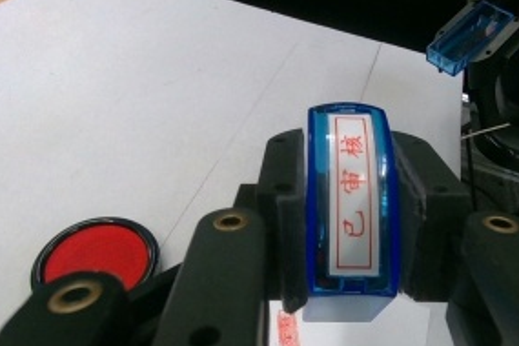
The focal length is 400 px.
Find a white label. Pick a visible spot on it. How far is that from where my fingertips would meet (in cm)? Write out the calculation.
Where the fingertips would meet: pixel (334, 185), depth ≈ 10.8 cm
White label: pixel (352, 228), depth ≈ 9.7 cm
Forward = object depth - fingertip depth = 9.7 - 10.8 = -1.1 cm
Right of the fingertips ≈ 0.4 cm
Down from the fingertips ≈ 1.1 cm
Distance = √(forward² + right² + down²) = √((-1.1)² + 0.4² + 1.1²) = 1.6 cm
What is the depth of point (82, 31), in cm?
40.4
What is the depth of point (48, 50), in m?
0.376
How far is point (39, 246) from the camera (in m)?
0.246
